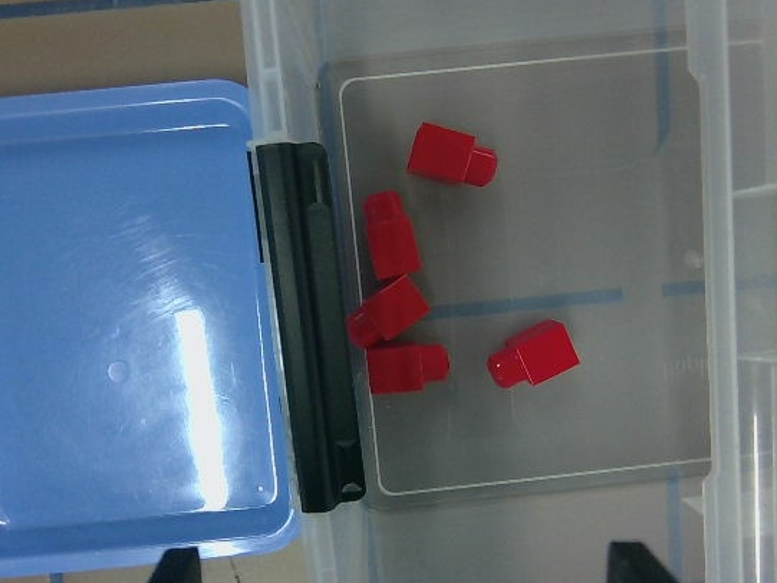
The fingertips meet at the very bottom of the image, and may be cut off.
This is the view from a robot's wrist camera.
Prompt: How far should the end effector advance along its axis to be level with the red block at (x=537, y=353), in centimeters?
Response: 30.6 cm

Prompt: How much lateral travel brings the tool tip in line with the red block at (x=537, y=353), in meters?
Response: Right: 0.117 m

